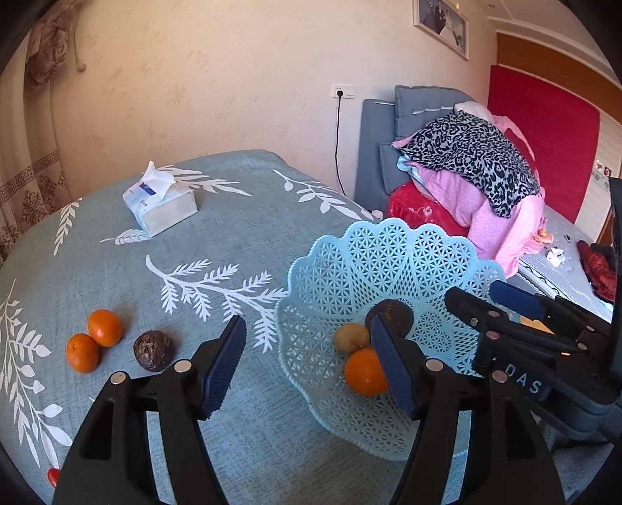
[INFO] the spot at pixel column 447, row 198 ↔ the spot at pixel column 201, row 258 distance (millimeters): 1248
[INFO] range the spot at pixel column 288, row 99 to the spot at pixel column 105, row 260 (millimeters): 1161
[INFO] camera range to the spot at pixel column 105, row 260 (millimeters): 250
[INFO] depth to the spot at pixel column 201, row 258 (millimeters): 270
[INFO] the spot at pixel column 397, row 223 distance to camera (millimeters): 231
